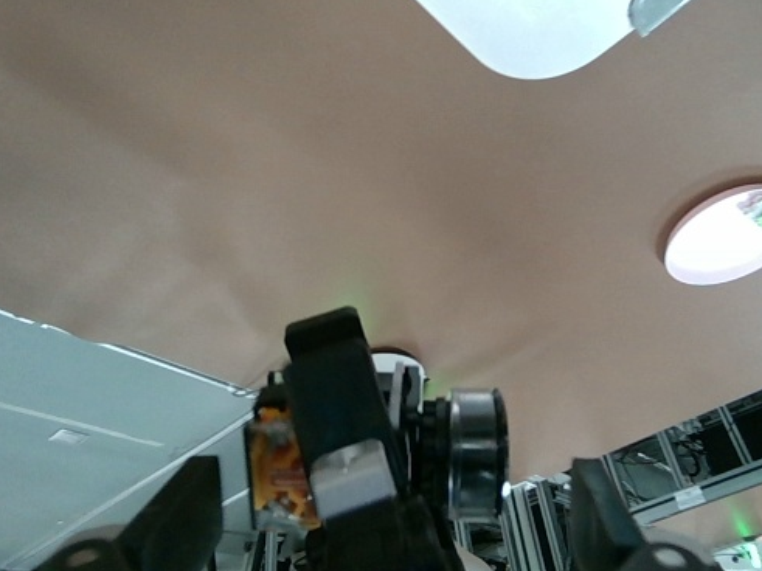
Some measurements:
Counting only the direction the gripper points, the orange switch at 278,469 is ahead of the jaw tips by 5.0 inches.
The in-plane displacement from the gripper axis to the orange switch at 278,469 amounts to 2.6 inches left and 2.0 inches down.
